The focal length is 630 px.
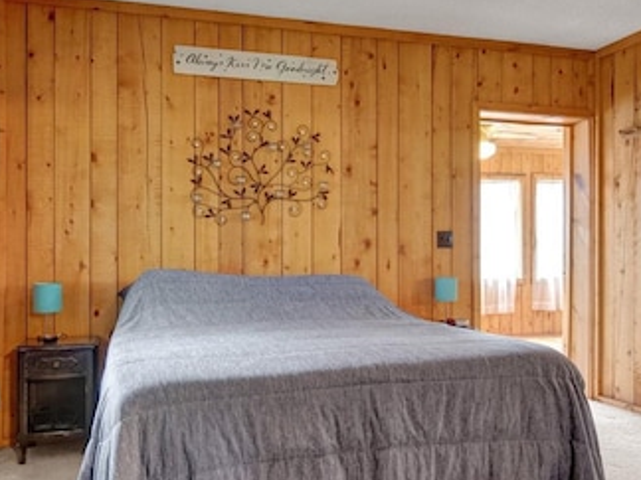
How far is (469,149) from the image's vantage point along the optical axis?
14.1ft

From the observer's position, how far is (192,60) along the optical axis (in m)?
3.76

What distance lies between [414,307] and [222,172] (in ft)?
5.00

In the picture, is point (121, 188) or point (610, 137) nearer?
point (121, 188)

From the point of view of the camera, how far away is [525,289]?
746 centimetres

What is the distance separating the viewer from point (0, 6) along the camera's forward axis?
3.48m

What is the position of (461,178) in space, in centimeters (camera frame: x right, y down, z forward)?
(96, -42, 428)

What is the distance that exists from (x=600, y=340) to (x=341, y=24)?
9.33 feet

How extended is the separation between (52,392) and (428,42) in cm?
315

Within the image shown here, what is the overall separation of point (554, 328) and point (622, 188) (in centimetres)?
363

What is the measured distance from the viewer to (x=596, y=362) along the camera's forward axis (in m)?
4.49

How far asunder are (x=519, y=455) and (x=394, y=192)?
92.8 inches

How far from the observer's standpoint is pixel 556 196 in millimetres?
7630

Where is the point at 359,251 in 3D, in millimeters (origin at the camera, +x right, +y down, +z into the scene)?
(247, 77, 4038)

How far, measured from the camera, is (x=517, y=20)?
3982 millimetres

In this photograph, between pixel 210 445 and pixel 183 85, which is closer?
pixel 210 445

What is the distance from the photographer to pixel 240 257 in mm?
3802

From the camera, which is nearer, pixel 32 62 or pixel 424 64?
pixel 32 62

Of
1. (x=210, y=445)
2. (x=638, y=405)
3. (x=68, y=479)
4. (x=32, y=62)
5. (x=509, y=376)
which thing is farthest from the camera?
(x=638, y=405)

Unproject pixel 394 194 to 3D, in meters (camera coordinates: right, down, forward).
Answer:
(0.49, -0.30, 4.13)

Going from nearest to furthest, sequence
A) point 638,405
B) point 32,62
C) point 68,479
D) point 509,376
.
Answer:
point 509,376
point 68,479
point 32,62
point 638,405

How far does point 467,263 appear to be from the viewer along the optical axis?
427 cm

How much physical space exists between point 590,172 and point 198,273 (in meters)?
2.93
